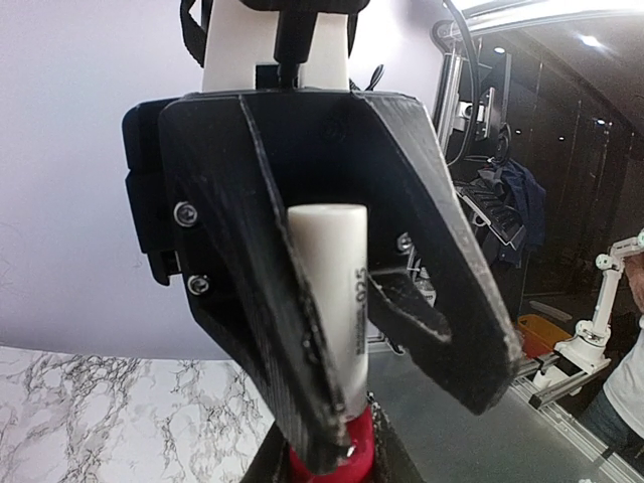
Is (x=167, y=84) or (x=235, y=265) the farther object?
(x=167, y=84)

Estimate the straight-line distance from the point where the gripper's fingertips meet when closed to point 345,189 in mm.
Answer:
70

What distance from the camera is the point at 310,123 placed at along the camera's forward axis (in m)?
0.089

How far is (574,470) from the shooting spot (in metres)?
0.417

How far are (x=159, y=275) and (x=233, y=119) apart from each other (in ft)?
0.226

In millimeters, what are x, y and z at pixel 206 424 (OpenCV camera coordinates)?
(-192, 278, 464)

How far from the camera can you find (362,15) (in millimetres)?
540

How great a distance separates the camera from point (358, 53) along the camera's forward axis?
567 millimetres

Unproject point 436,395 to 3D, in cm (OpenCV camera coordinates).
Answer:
(22.0, 30.2, 62.6)

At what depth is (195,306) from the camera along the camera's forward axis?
0.293 feet

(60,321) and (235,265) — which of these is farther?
(60,321)

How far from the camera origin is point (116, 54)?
43.4 centimetres

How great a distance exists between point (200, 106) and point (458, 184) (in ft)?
2.258

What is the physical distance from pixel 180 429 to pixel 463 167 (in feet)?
2.414

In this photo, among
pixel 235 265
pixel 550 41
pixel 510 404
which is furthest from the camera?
pixel 550 41

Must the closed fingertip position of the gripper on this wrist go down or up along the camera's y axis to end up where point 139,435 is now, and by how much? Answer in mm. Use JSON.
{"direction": "down", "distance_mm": 228}

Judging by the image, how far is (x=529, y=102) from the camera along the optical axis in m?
2.753

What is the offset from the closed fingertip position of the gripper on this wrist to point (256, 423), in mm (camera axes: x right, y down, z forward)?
(-117, 228, 397)

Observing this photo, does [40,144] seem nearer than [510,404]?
Yes

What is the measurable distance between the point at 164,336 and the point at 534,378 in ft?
2.853

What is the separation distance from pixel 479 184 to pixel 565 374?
1.870 ft

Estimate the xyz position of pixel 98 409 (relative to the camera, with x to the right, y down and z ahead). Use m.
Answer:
(-0.373, 0.261, 0.421)

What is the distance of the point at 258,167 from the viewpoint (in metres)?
0.061

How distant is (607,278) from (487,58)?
2.085 feet

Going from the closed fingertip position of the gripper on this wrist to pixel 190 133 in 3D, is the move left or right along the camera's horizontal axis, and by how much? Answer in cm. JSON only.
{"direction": "left", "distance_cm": 3.0}

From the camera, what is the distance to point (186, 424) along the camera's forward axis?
452 mm

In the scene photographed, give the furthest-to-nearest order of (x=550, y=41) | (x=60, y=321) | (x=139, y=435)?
(x=550, y=41) > (x=60, y=321) > (x=139, y=435)
